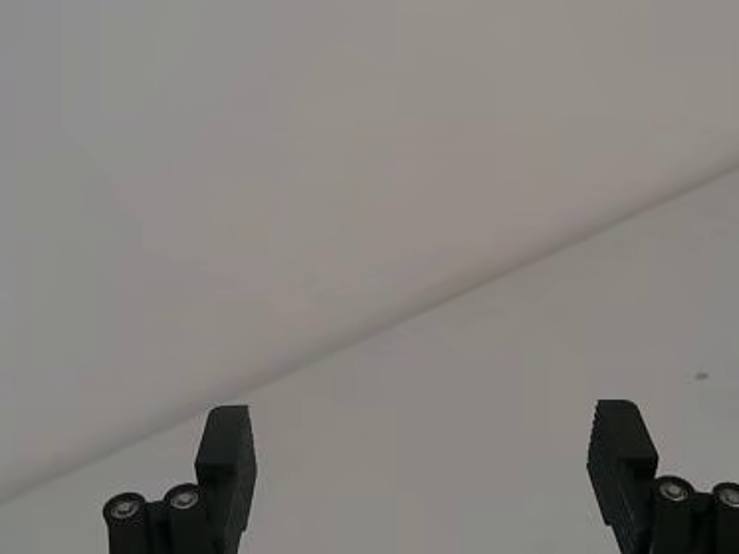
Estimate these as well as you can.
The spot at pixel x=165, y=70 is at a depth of 35.2 cm.
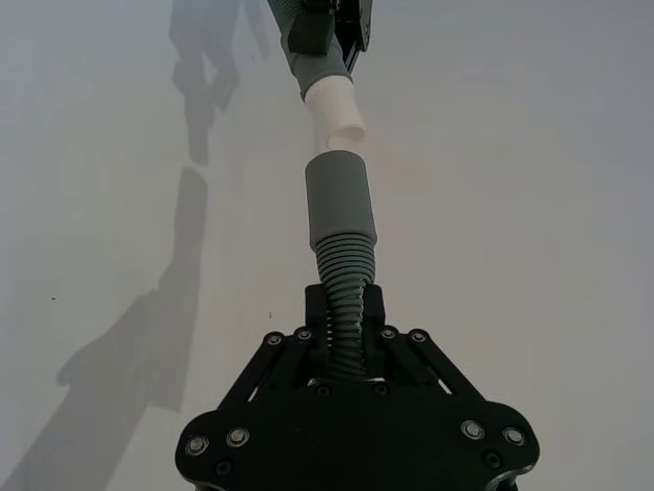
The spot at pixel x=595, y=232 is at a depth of 46.6 cm.
